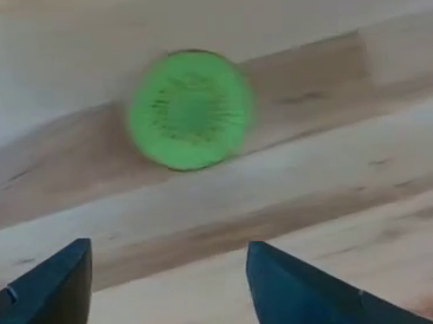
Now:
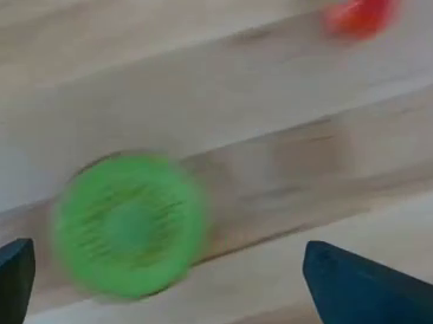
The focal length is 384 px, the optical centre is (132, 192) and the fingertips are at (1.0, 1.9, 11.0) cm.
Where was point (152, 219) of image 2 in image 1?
[209, 107]
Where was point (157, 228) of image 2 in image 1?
[213, 115]
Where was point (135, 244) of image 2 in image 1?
[195, 125]
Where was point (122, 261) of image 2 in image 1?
[184, 139]
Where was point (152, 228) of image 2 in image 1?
[208, 114]
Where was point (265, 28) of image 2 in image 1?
out of view
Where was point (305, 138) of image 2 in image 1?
[334, 50]
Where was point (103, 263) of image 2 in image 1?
[170, 139]
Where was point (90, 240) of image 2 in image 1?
[159, 121]
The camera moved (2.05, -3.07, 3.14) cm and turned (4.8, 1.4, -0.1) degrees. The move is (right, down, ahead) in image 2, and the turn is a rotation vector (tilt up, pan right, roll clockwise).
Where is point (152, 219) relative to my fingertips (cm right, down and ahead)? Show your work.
In image 1: (209, 107)
Lens distortion: small
Without the rotation = (209, 107) rotated by (-4.8, -1.4, 0.1) degrees = (198, 141)
Parallax in y = 141 - 219 = -78 px
Pixels from centre = 141 - 192 = -51 px
Depth = (focal length × move down - pixels from centre × move ahead) / parallax = (384 × (-3.07) - (-51) × 3.14) / (-78) = (-1178.88 - (-160.14)) / (-78) = -1018.74 / (-78) = 13.1 cm
Right of the camera = (x - centre x) × depth / focal length = (152 - 132) × 13.1 / 384 = 0.7 cm
Down from the camera = (y - centre y) × depth / focal length = (219 - 192) × 13.1 / 384 = 0.9 cm
Offset = (right, down, depth) - fingertips = (0.7, 0.9, 13.1) - (1.0, 1.9, 11.0) = (-0.3, -1.0, 2.1) cm
Would the fingertips close on that exact spot? no
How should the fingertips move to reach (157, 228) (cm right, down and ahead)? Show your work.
In image 1: (213, 115)
Lens distortion: small
Without the rotation = (213, 115) rotated by (-4.8, -1.4, 0.1) degrees = (202, 148)
Parallax in y = 148 - 228 = -80 px
Pixels from centre = 148 - 192 = -44 px
Depth = (focal length × move down - pixels from centre × move ahead) / parallax = (384 × (-3.07) - (-44) × 3.14) / (-80) = (-1178.88 - (-138.16)) / (-80) = -1040.72 / (-80) = 13.0 cm
Right of the camera = (x - centre x) × depth / focal length = (157 - 132) × 13.0 / 384 = 0.8 cm
Down from the camera = (y - centre y) × depth / focal length = (228 - 192) × 13.0 / 384 = 1.2 cm
Offset = (right, down, depth) - fingertips = (0.8, 1.2, 13.0) - (1.0, 1.9, 11.0) = (-0.2, -0.7, 2.0) cm
Would the fingertips close on that exact spot? no
